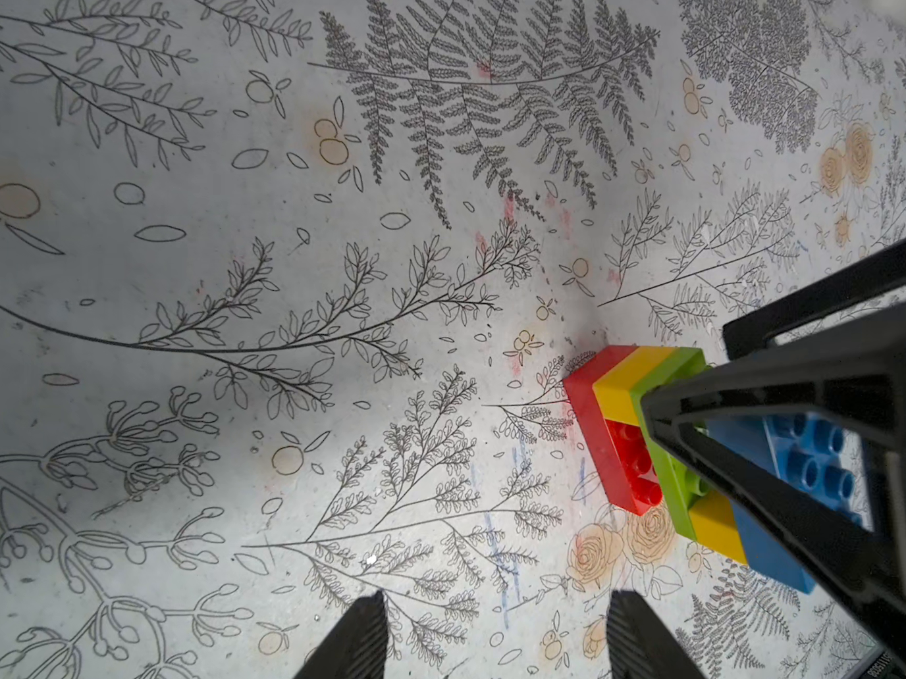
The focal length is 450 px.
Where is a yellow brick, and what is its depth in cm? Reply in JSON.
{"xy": [612, 389], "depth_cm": 16.8}
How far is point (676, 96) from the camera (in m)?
0.22
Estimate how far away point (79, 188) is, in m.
0.11
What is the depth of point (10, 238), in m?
0.11
